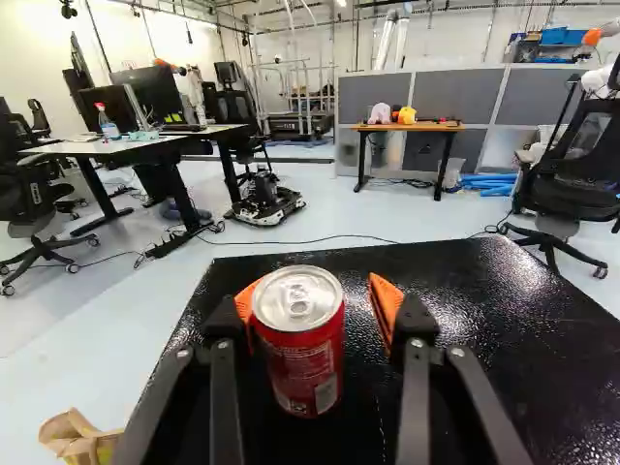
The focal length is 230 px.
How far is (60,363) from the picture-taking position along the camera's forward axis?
1040 millimetres

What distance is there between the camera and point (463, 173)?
2.767 metres

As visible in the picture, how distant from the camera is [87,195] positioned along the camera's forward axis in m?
2.605

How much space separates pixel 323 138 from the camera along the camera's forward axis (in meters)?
5.653

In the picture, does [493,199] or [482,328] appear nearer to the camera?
[482,328]

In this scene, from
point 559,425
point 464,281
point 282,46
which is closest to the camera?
point 559,425

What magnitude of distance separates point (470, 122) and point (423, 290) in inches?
119.23

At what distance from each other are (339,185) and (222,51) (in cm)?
738.8

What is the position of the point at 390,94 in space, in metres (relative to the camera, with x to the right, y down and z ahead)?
(0.805, -1.665, 2.589)

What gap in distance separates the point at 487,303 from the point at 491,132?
10.088 feet

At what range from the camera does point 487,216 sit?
2.131m

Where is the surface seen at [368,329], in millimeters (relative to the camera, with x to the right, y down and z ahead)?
(52, 93, 245)

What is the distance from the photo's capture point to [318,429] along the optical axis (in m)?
0.173

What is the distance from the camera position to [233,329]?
134 mm

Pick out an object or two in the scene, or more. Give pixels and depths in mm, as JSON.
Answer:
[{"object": "red drink can", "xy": [301, 339], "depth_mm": 137}, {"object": "white desk", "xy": [127, 145], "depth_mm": 1342}, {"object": "wooden table", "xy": [407, 127], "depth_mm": 2207}]

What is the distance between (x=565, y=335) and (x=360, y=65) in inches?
291.48

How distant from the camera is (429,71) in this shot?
93.63 inches

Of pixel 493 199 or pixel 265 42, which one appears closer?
pixel 493 199
